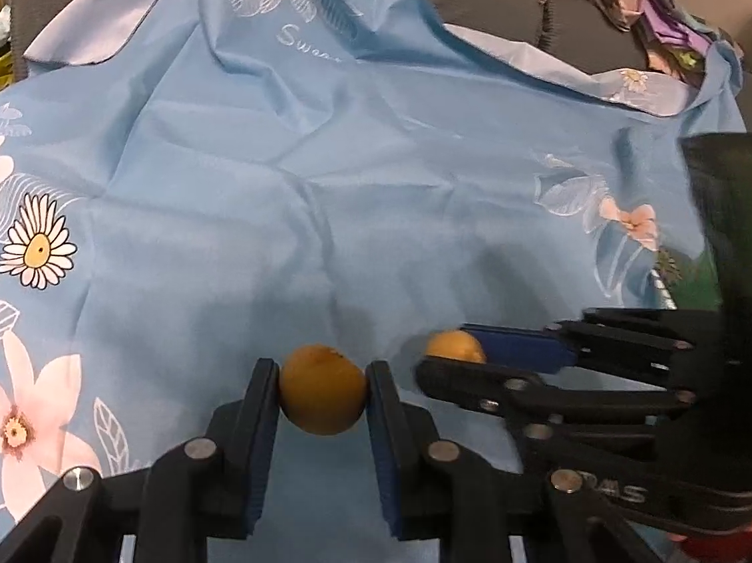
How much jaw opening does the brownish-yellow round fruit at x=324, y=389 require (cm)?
2.3 centimetres

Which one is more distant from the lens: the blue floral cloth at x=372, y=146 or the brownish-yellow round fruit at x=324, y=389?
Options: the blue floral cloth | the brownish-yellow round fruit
the blue floral cloth

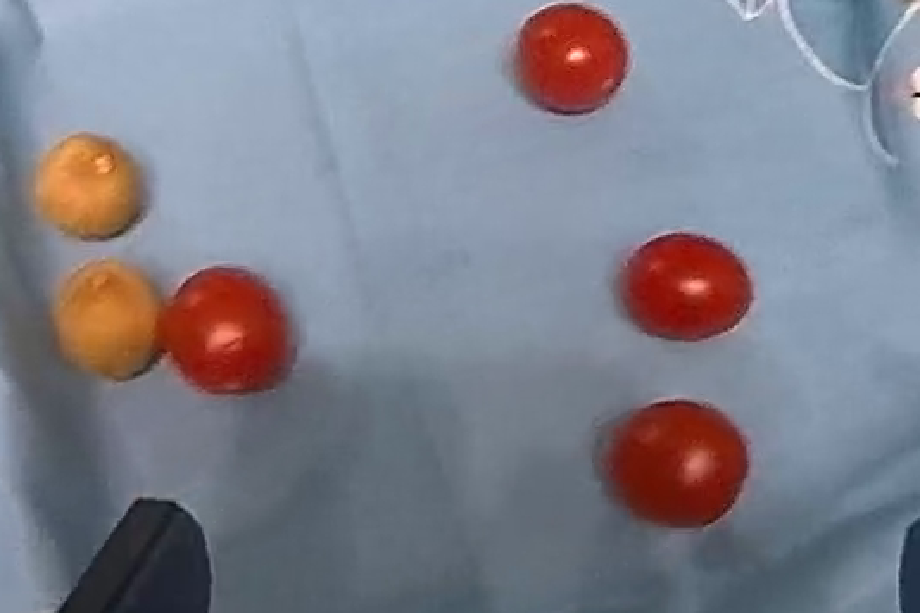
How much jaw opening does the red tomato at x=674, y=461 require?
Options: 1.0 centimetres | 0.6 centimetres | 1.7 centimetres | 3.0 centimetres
3.0 centimetres

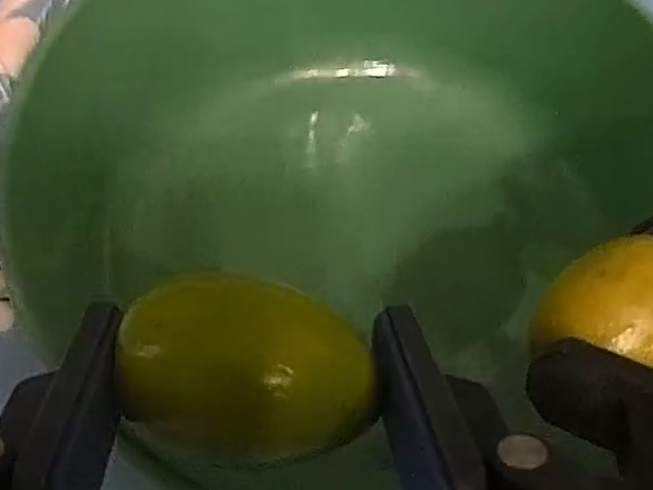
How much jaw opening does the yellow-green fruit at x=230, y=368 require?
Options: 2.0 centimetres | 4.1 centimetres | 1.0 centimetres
4.1 centimetres

